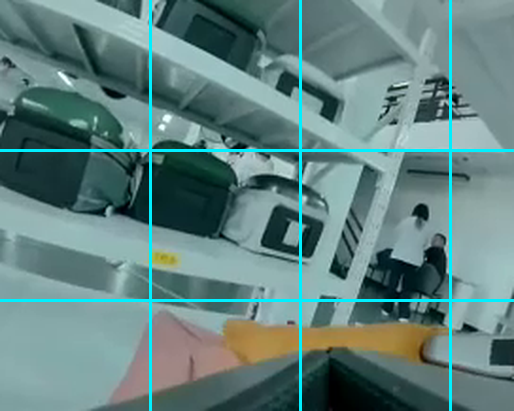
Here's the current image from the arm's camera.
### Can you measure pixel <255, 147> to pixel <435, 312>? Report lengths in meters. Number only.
3.97

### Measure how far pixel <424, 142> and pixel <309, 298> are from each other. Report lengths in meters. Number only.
3.34

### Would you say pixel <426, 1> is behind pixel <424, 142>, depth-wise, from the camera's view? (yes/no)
No.

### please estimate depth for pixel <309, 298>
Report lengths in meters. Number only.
1.34

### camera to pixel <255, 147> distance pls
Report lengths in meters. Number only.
1.28

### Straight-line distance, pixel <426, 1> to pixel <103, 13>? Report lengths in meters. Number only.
1.96

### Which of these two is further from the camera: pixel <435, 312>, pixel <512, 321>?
pixel <435, 312>

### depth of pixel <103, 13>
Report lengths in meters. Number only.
0.50

